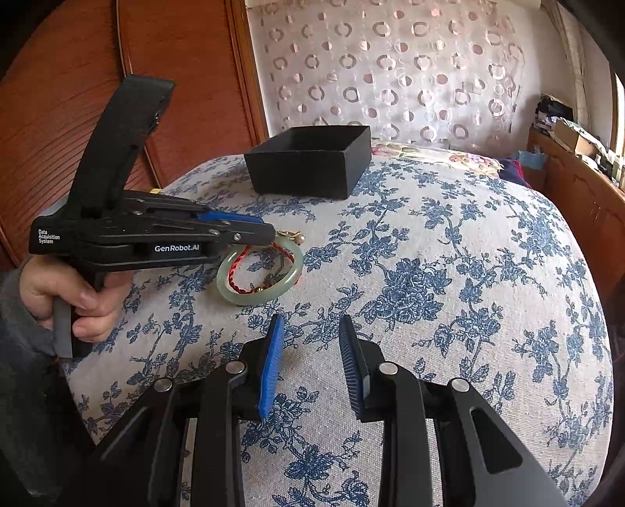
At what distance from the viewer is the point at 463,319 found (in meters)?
0.132

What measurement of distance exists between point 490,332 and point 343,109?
220.4 cm

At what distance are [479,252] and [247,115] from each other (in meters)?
1.456

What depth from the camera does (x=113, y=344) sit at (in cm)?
15.1

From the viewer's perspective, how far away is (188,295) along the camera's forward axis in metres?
0.184

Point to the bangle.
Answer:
(289, 279)

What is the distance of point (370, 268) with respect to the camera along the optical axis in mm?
178

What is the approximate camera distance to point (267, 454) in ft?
0.305

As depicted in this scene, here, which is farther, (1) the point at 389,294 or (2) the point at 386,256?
(2) the point at 386,256

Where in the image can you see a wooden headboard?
[78, 78]

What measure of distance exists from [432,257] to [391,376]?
0.131 meters

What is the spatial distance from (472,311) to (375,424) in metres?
0.098

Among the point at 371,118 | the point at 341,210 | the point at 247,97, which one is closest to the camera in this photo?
the point at 341,210

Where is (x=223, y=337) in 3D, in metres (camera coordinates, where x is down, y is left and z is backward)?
(0.050, 0.060, -0.151)

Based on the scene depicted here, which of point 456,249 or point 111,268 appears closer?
point 111,268

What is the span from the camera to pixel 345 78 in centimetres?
159.5

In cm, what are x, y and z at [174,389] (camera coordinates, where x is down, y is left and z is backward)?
(4.1, 4.4, -6.1)

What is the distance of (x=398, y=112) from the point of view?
64.56 inches

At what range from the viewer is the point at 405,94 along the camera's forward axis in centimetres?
150.9
